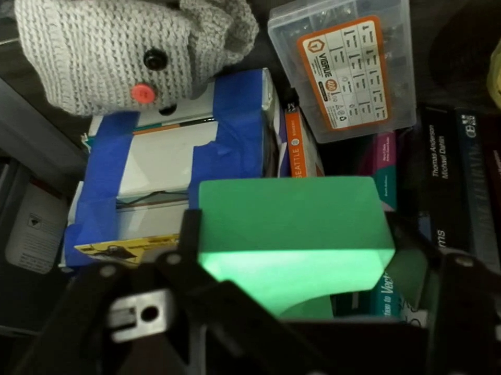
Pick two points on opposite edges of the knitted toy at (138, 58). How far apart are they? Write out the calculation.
Actual size ≈ 18.6 cm
Edge pixels: (26, 58), (243, 58)
Size in pixels = 243 - 26 = 217 px
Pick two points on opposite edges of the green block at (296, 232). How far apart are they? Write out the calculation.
Actual size ≈ 5.3 cm
Edge pixels: (295, 178), (298, 304)
Size in pixels = √((298 - 295)² + (304 - 178)²) = 126 px
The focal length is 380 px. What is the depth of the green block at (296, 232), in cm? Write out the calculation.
Depth = focal length × actual size / size in pixels = 380 × 5.3 / 126 = 16.0 cm
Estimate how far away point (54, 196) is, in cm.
59.8
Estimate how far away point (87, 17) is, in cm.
27.8
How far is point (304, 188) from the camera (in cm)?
15.7
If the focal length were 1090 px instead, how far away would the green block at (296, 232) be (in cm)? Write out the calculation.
Depth = focal length × actual size / size in pixels = 1090 × 5.3 / 126 = 45.8 cm
